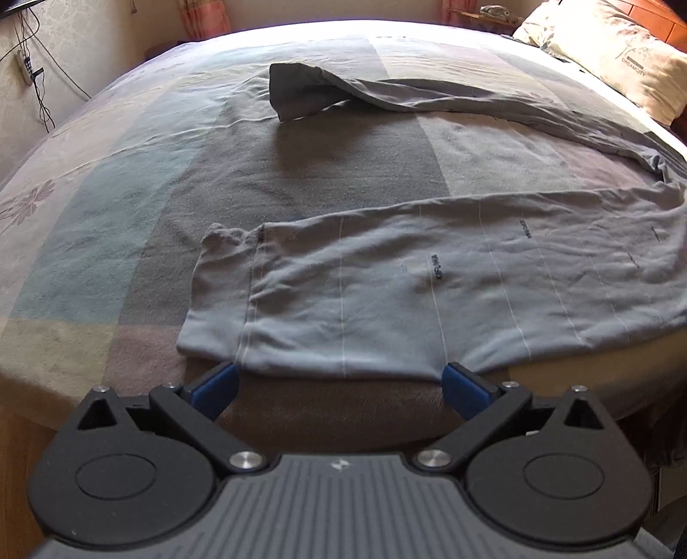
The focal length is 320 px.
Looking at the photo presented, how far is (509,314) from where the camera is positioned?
0.168 m

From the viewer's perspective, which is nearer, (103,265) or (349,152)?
(103,265)

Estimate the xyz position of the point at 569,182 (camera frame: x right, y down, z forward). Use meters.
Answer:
(0.230, -0.108, 0.250)

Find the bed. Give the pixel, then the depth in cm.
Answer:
(107, 215), 24.6 cm

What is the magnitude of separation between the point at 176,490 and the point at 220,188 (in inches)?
9.85

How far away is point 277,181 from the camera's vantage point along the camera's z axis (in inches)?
9.75

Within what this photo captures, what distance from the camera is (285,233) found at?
0.201 m

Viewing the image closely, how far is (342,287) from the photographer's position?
182mm

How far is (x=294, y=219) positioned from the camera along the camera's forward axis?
0.727 ft

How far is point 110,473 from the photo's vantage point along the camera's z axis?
0.045 meters

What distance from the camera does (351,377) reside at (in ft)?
0.502

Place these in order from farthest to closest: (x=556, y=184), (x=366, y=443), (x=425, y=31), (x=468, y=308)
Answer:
(x=425, y=31) → (x=556, y=184) → (x=468, y=308) → (x=366, y=443)

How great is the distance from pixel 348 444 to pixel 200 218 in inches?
7.66

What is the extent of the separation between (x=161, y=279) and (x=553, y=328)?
0.255 metres

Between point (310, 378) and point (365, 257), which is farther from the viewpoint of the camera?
point (365, 257)

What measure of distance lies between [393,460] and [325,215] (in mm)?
188

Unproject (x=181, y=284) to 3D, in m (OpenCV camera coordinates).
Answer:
(-0.106, -0.004, 0.195)

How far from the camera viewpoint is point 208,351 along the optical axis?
15.8 cm
